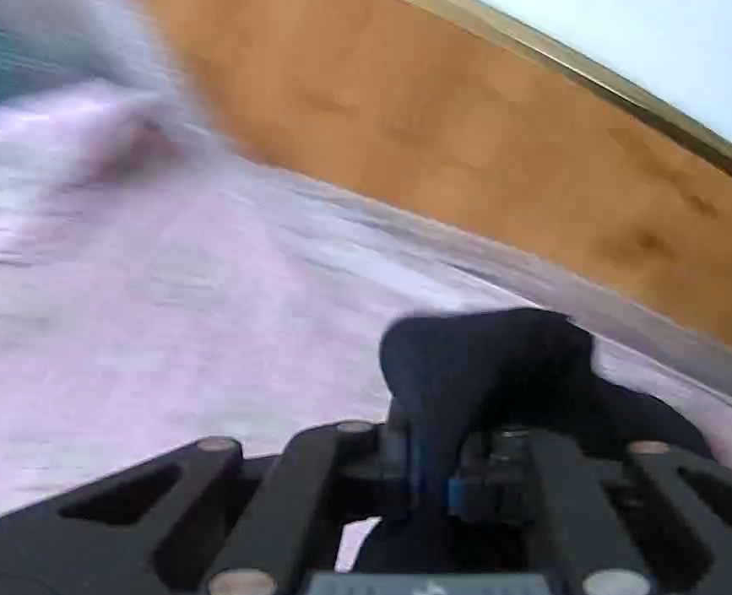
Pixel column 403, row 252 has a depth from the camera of 21.6in.
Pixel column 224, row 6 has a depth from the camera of 19.7in.
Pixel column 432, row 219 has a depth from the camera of 23.0in.
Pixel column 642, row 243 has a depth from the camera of 21.7in.
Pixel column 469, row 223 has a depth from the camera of 23.0in.
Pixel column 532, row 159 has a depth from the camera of 20.8in.
